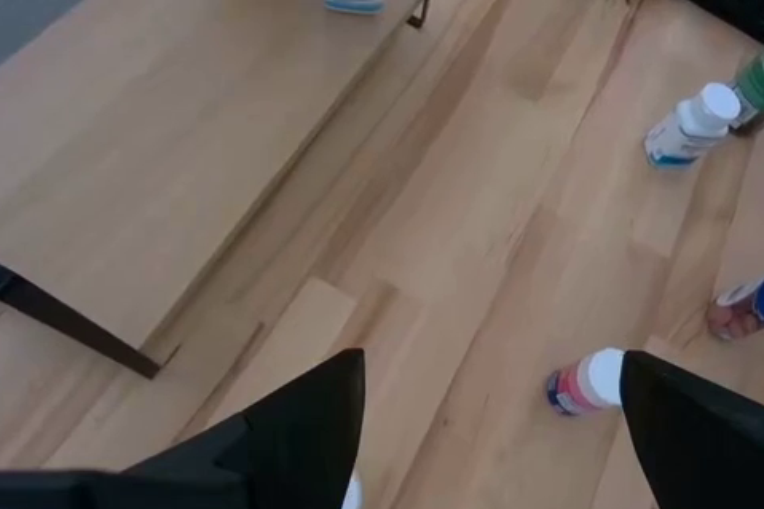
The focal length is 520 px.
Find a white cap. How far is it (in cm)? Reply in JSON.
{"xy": [715, 107], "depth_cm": 45.4}
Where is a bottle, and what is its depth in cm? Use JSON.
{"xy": [691, 130], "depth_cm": 47.1}
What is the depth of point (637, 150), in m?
0.527
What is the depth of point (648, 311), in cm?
46.5
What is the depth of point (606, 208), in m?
0.493
